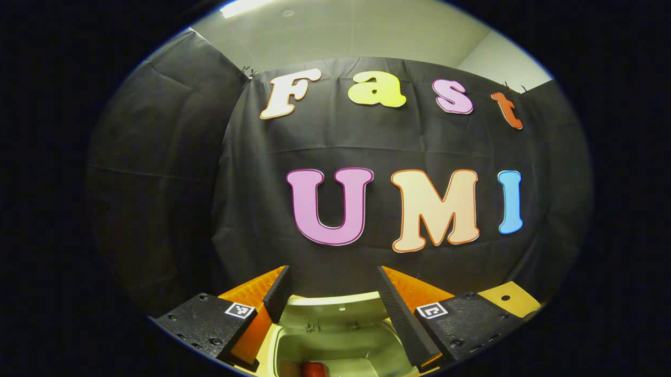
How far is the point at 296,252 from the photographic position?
0.61 meters

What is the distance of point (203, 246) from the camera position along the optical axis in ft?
1.65

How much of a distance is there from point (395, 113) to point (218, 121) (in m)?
0.73

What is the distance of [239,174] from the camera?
2.133 feet

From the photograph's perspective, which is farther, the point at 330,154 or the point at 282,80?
the point at 282,80

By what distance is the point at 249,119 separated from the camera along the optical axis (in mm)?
658

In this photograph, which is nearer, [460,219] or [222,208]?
[460,219]

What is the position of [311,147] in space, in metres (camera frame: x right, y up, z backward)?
(-0.086, 0.166, -0.587)

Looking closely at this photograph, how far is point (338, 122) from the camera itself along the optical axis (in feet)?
1.88

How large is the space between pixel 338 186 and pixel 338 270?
348 mm

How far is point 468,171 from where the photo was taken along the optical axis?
46.7cm

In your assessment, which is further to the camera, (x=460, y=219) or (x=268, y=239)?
(x=268, y=239)

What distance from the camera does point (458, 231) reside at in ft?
1.52

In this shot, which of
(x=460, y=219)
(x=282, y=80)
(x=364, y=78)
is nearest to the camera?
(x=460, y=219)

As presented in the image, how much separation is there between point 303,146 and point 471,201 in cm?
64.3

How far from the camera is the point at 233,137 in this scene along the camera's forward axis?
0.66 m

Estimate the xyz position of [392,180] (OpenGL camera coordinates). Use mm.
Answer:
(179, 30, -522)

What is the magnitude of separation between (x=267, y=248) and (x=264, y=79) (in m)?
0.95

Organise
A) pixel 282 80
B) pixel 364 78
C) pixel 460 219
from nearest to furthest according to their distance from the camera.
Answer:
pixel 460 219 < pixel 364 78 < pixel 282 80

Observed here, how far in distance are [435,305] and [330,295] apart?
682 millimetres

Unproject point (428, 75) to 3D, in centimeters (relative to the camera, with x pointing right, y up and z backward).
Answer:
(41.5, 58.7, -52.5)

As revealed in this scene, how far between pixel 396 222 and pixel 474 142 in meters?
0.47

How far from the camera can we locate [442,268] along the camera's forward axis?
0.47 m
